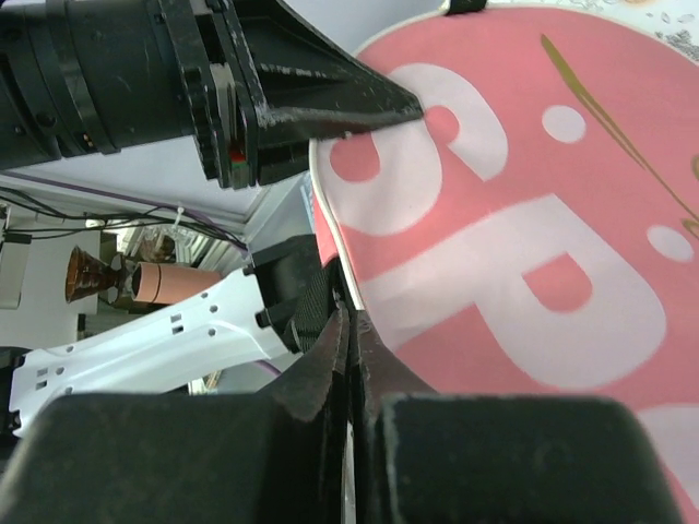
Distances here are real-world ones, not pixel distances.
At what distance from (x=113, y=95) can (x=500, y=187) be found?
156mm

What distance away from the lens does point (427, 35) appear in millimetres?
214

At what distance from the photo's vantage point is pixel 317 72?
0.178 m

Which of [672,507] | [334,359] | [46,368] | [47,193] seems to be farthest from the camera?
[47,193]

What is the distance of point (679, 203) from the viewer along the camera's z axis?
0.178 meters

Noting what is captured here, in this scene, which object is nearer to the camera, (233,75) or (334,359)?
(334,359)

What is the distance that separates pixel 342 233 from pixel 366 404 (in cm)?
10.1

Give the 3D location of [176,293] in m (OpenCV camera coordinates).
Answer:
(-0.290, 0.043, 0.697)

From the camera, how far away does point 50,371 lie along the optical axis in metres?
0.308

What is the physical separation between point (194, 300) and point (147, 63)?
0.654 ft

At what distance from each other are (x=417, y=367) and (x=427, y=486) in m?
0.117

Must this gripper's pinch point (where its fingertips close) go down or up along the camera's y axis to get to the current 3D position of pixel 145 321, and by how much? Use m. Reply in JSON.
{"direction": "down", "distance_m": 0.022}

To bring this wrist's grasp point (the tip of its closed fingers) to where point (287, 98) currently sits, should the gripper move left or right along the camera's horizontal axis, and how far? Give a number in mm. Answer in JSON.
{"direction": "left", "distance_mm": 25}

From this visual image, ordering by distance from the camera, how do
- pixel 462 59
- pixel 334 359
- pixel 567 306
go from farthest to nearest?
pixel 462 59
pixel 567 306
pixel 334 359

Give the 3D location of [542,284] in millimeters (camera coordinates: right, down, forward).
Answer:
(69, 7, 157)

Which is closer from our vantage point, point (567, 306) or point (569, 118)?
point (567, 306)

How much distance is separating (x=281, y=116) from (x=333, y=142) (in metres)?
0.032

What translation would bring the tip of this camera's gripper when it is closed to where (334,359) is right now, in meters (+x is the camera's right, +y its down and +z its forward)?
(-0.003, 0.002, -0.051)

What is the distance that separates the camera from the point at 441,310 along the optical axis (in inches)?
6.09

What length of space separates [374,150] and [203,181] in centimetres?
50.1

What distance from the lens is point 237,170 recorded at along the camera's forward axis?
0.187 metres

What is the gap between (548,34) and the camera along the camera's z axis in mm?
216

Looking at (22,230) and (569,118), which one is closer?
(569,118)

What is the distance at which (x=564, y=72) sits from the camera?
0.210 m

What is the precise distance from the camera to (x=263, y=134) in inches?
6.39

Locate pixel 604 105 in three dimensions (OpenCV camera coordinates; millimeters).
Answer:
(121, -78, 204)

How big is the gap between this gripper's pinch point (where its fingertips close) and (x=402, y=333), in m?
0.019
